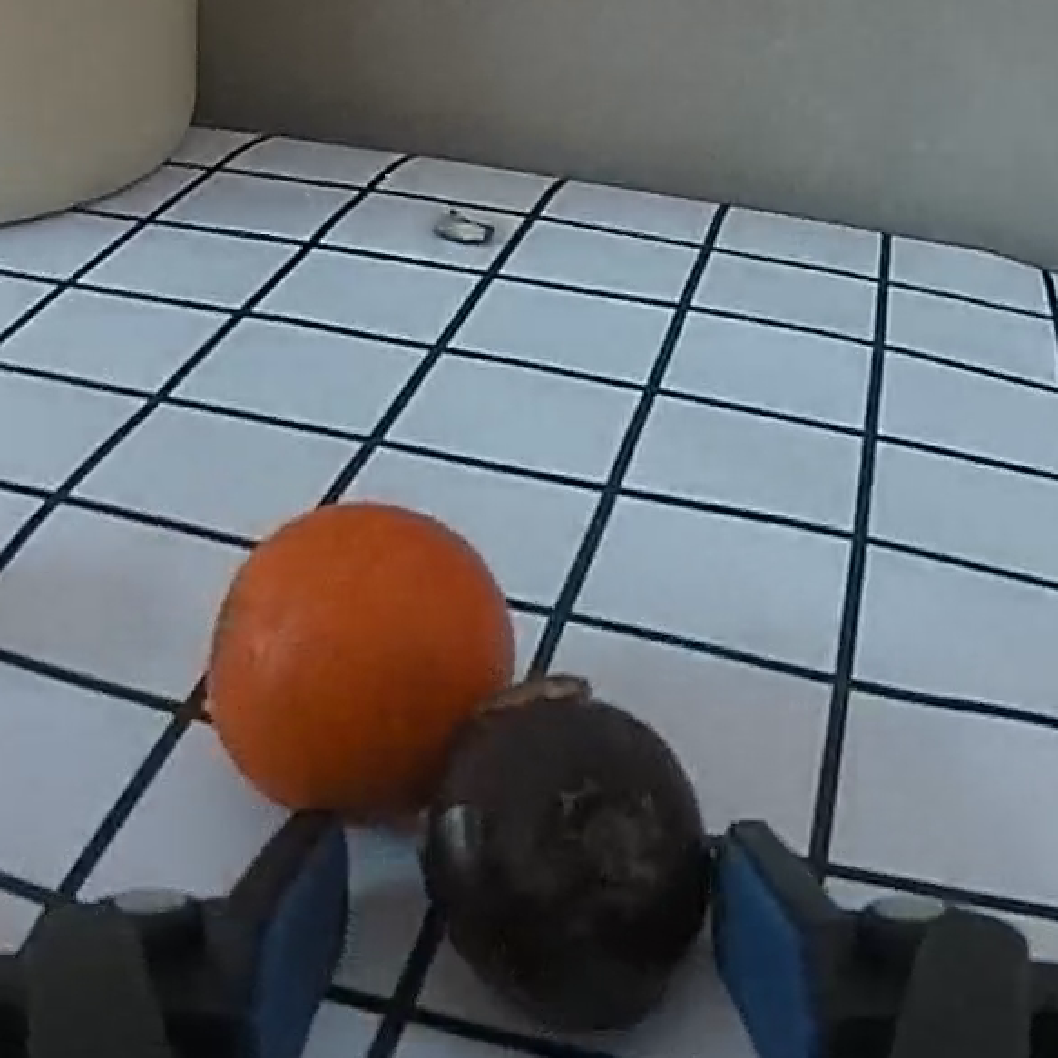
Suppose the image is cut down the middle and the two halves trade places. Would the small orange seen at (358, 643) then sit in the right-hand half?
yes
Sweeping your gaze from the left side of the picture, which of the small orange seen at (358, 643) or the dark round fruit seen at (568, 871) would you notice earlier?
the small orange
